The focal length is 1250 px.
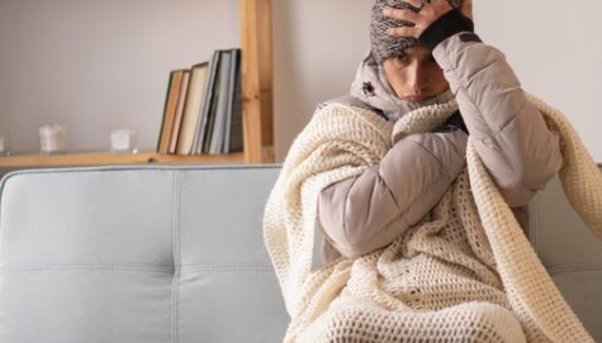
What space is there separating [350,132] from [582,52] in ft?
4.44

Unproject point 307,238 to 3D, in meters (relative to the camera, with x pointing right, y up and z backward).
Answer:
(0.01, -0.12, -2.26)

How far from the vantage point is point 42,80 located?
3543 millimetres

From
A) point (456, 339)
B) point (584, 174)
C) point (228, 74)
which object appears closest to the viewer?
point (456, 339)

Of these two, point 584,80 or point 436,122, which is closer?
point 436,122

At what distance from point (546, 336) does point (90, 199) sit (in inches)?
40.1

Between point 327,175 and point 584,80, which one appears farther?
point 584,80

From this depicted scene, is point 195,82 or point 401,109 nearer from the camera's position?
point 401,109

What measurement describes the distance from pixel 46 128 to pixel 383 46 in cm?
138

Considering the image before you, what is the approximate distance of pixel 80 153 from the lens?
3.36 meters

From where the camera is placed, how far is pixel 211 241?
254 centimetres

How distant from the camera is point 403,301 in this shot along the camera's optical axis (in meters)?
2.11

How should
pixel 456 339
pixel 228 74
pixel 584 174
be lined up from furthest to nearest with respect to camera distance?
1. pixel 228 74
2. pixel 584 174
3. pixel 456 339

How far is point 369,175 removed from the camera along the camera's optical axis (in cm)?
219

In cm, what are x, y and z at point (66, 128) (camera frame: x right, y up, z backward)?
(-65, 12, -355)

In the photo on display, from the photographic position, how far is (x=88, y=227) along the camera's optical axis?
2.57 m

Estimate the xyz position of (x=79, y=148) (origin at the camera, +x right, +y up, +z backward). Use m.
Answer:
(-0.61, 0.06, -3.55)

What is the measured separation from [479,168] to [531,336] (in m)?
0.31

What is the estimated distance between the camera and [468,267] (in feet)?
7.10

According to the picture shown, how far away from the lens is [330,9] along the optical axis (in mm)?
3448

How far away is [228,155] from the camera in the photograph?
3.26 m

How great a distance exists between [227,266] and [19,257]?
0.42 metres

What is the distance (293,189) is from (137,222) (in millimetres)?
417
